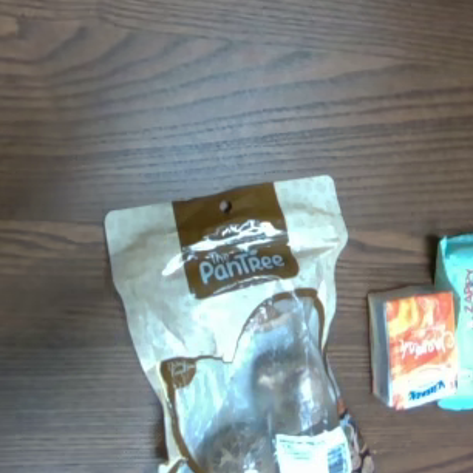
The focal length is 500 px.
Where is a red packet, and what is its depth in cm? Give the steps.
Pixel: (415, 348)
Edge pixels: (410, 288), (416, 405)
Span in pixels = sqrt((416 - 410)^2 + (405 - 288)^2) = 117 px
Real span: about 7.9 cm
Depth = focal length * real span / span in pixels = 500 * 7.9 / 117 = 33.8 cm
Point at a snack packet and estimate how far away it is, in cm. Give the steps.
Pixel: (221, 257)
Edge pixels: (138, 352), (328, 329)
Span in pixels = sqrt((328 - 138)^2 + (352 - 329)^2) = 191 px
Real span: about 12.6 cm
Depth = focal length * real span / span in pixels = 500 * 12.6 / 191 = 33.0 cm
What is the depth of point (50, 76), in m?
0.30
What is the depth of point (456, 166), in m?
0.36
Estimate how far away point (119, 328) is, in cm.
32.1
